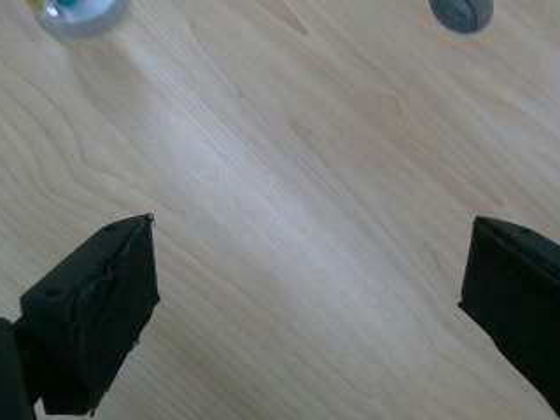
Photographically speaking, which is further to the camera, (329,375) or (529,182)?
(529,182)

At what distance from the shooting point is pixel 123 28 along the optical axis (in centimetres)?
23.6

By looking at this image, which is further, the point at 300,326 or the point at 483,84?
the point at 483,84

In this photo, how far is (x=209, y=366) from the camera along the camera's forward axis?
216mm

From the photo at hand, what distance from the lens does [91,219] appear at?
8.56 inches

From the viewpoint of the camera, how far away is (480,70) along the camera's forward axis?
10.60 inches

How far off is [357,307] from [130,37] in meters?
0.219

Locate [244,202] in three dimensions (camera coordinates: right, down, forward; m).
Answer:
(-0.022, -0.005, 0.232)

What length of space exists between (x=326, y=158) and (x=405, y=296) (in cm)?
10.0

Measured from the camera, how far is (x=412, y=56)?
26.3 centimetres

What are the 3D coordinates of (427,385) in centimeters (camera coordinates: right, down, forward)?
(9.1, 10.8, 23.3)

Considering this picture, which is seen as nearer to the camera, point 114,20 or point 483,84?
point 114,20

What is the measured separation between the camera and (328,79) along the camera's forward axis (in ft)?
0.823

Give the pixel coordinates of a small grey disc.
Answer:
(461, 11)

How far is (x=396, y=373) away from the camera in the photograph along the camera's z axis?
0.231m

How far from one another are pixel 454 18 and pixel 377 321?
221 mm

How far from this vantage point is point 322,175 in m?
0.241

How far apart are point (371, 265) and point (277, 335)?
2.84 inches
